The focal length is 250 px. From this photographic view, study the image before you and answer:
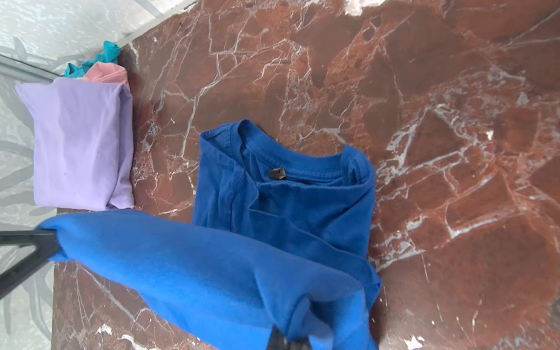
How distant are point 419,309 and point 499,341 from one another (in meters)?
0.05

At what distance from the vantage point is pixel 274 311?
0.297 ft

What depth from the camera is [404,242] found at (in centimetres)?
21.2

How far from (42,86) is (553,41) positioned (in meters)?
0.62

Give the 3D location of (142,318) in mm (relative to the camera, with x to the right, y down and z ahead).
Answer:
(-209, 206, 387)

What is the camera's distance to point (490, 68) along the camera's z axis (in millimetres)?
193

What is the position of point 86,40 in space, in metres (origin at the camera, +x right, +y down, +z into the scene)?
(-0.384, -0.250, 0.527)

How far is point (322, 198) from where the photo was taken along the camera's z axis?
0.783 ft

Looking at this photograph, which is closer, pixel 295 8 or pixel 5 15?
pixel 295 8

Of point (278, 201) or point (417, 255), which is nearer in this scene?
point (417, 255)

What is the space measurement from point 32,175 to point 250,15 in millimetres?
642

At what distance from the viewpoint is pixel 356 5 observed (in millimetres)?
254

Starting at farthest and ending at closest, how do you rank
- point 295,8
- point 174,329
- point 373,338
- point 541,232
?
1. point 174,329
2. point 295,8
3. point 373,338
4. point 541,232

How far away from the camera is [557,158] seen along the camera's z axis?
169 millimetres

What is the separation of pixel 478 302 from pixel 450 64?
0.575 ft

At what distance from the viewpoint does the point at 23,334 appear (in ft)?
1.87

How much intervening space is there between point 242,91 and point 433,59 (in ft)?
0.67

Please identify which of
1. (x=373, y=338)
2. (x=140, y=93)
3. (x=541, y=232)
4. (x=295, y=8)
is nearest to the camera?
(x=541, y=232)

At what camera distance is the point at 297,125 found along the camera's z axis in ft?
0.91

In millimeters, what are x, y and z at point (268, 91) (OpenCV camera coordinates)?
(-13, -90, 300)

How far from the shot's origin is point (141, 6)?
1.449 feet

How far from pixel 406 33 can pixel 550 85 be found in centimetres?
11.0

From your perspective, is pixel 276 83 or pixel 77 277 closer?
pixel 276 83
